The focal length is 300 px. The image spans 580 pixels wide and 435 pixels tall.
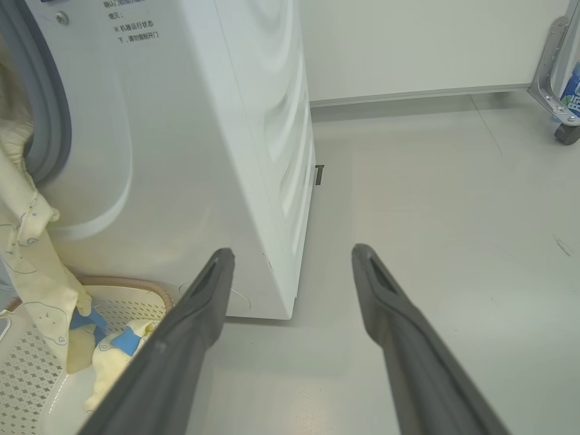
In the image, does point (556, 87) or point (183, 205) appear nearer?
point (183, 205)

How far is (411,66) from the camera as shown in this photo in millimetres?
685

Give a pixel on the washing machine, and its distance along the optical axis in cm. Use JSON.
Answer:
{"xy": [197, 120], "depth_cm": 21.8}

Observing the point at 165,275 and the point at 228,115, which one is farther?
the point at 165,275

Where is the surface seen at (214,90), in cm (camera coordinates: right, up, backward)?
(-5.4, 9.0, -20.7)

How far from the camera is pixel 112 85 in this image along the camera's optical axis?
0.728 ft

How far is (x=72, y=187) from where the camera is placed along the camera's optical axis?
0.329 metres

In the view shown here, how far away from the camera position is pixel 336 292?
503 mm

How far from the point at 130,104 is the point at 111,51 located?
0.037 meters

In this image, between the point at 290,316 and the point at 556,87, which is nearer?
the point at 290,316

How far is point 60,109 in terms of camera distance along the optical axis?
0.253 metres

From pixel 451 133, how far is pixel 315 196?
0.398m

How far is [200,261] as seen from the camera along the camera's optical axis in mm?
363

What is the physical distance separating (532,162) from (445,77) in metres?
0.278

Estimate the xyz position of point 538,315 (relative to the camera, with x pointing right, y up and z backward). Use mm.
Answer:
(368, -145, -423)

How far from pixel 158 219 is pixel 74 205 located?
0.127 meters

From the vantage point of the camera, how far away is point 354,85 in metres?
0.729

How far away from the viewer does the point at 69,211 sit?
1.179 feet
